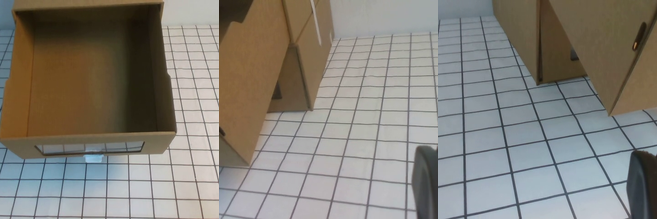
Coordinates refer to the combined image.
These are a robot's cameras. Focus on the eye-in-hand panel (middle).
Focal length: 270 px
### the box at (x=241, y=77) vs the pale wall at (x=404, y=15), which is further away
the pale wall

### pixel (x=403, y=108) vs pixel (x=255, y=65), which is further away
pixel (x=403, y=108)

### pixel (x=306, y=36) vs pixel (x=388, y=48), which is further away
pixel (x=388, y=48)

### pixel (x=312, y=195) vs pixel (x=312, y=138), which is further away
pixel (x=312, y=138)

